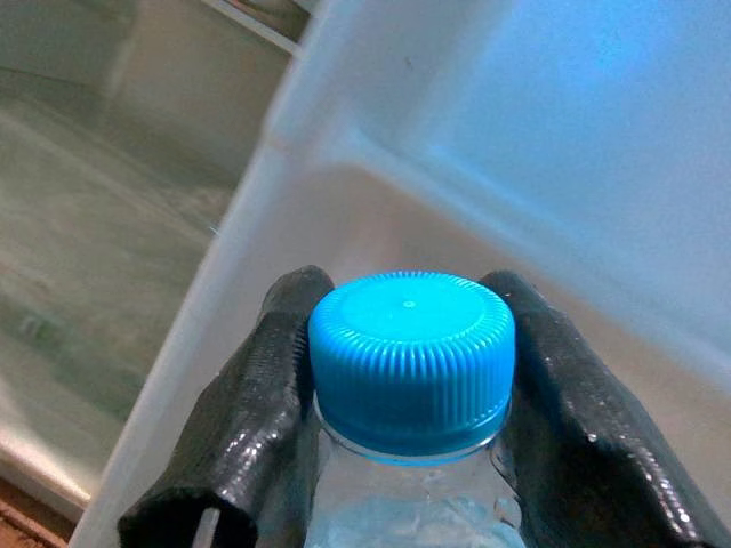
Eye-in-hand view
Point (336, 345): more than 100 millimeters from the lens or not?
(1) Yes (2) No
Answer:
2
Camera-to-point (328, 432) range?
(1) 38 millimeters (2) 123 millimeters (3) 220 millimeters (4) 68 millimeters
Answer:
4
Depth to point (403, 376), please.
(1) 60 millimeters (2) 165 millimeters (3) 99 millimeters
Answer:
1
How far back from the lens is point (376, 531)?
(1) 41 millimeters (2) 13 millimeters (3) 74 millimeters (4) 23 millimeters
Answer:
3
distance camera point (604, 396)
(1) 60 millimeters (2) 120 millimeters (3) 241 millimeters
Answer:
1
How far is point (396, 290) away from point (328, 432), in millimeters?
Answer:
25 millimeters
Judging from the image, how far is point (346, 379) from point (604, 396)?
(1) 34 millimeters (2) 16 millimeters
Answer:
1
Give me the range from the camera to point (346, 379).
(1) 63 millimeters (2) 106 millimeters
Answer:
1
